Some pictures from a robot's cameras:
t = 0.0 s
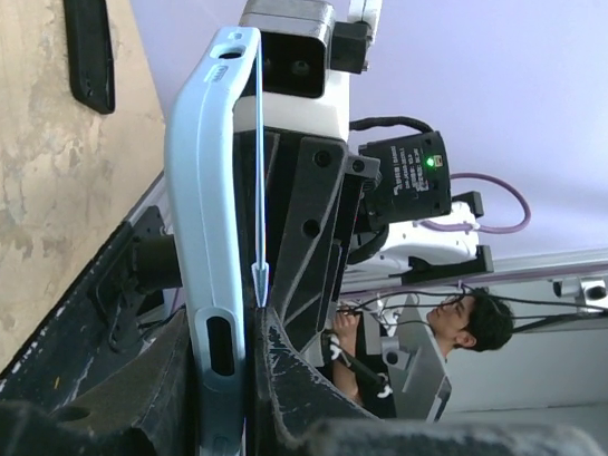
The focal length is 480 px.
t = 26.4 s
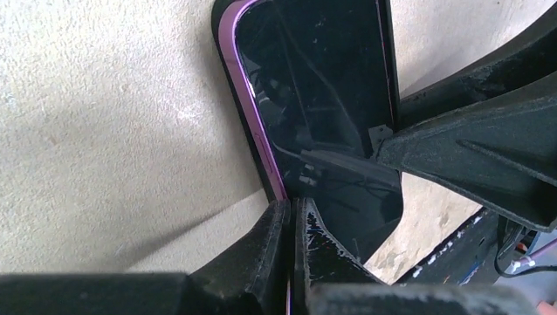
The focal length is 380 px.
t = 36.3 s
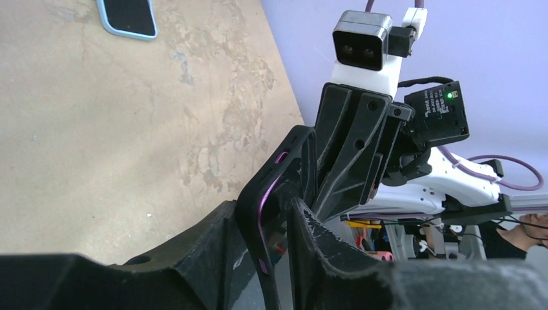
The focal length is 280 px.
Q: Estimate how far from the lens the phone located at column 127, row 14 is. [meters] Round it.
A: 0.38 meters
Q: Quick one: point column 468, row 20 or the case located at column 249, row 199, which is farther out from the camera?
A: Point column 468, row 20
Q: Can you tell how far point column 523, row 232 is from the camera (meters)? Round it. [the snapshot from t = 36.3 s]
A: 1.38 meters
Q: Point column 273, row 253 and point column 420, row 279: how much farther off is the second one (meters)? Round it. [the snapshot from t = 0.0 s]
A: 0.37 meters
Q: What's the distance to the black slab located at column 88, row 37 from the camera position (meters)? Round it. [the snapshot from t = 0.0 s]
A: 0.50 meters
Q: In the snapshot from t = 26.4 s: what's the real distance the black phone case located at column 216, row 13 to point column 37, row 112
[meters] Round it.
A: 0.06 meters
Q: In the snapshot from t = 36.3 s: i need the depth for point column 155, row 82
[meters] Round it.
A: 0.41 meters
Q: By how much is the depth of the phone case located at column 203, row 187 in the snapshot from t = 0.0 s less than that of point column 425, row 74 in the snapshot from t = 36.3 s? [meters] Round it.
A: 0.55 meters
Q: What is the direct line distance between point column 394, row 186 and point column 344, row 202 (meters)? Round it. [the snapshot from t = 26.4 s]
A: 0.04 meters
